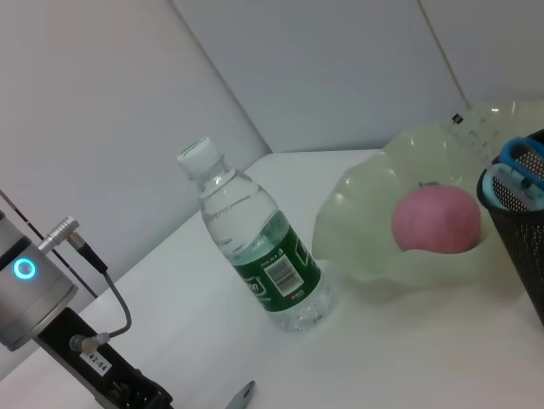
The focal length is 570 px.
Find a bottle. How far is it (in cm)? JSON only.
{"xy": [246, 225], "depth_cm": 44.3}
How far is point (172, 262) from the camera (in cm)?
78.3
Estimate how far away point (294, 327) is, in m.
0.48
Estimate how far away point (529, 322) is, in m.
0.36
